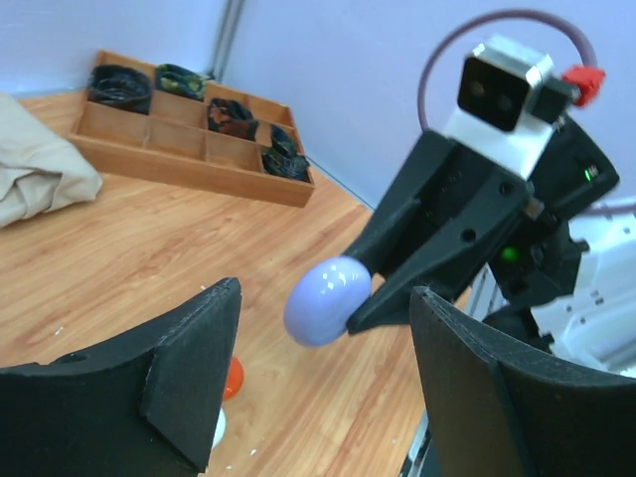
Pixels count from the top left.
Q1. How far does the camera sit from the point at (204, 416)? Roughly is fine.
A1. 4 in

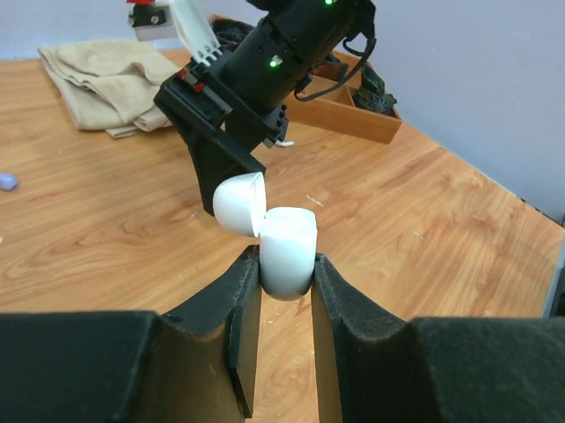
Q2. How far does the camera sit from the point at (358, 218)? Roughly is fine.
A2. 18 in

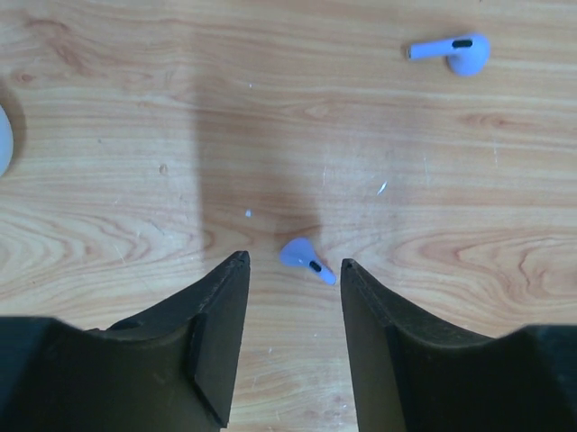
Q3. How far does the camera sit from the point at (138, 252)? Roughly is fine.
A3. 6 in

